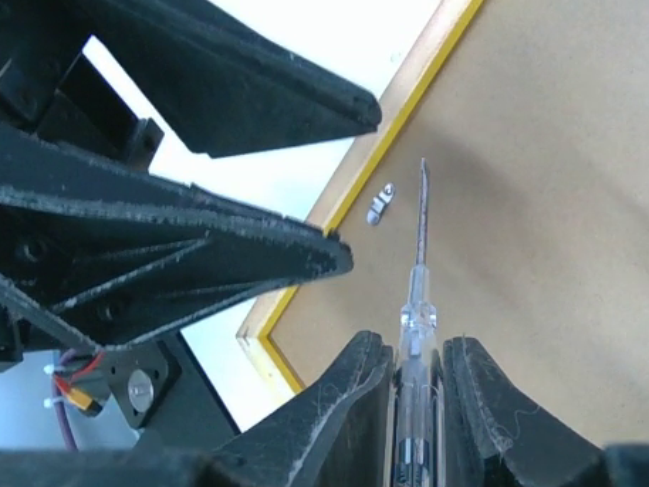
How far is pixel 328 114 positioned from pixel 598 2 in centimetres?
12.4

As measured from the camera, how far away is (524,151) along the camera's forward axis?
25.6cm

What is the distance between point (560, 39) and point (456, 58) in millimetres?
51

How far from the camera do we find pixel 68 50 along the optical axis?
20.1 cm

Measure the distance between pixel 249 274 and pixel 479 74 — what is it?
0.157m

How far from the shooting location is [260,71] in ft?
0.646

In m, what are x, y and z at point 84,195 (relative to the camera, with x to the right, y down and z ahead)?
(-0.054, -0.011, 0.152)

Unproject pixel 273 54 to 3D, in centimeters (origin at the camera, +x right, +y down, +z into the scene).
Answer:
(-1.5, -5.8, 19.6)

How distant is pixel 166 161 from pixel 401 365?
0.347 meters

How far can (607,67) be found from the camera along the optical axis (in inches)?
9.13

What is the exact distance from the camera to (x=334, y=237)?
0.170 meters

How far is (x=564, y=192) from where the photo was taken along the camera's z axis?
24.2 cm

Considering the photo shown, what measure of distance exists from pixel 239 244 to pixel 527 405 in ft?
0.309

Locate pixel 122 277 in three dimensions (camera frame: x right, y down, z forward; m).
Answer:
(-0.053, 0.009, 0.176)

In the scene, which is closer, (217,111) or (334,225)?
(217,111)

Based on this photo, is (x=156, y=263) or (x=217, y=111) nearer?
(x=156, y=263)

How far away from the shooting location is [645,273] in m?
0.218

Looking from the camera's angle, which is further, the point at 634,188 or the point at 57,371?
the point at 57,371

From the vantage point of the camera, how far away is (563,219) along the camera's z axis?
243 mm

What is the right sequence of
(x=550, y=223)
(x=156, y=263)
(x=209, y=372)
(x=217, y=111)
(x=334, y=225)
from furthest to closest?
(x=209, y=372) → (x=334, y=225) → (x=550, y=223) → (x=217, y=111) → (x=156, y=263)

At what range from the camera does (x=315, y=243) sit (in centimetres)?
16.4

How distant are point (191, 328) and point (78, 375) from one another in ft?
0.466

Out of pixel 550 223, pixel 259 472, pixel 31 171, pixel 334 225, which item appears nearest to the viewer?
pixel 259 472
